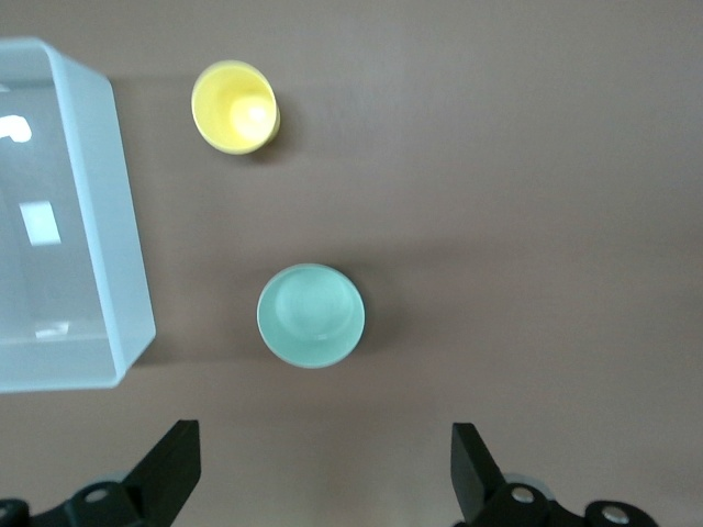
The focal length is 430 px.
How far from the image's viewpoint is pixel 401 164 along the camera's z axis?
1.561 feet

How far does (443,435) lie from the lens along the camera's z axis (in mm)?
574

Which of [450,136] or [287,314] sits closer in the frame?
[450,136]

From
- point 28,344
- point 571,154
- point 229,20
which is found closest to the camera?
point 229,20

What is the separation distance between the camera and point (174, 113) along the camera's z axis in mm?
460

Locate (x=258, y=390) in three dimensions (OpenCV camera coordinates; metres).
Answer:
(-0.126, 0.160, 0.556)

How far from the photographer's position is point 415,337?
535mm

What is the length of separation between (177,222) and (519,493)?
47.4 cm

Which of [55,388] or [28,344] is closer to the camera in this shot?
[55,388]

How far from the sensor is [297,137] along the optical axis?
46.7 centimetres

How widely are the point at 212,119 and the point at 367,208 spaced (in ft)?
0.620

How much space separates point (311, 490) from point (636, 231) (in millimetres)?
541

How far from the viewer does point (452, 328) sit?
1.744ft

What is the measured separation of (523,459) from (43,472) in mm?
670

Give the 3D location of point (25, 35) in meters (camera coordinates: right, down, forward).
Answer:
(-0.340, -0.240, 0.438)

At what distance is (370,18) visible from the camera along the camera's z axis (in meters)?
0.435

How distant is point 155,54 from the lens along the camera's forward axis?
0.444m

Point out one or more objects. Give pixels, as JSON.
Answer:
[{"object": "clear bin", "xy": [99, 210]}]
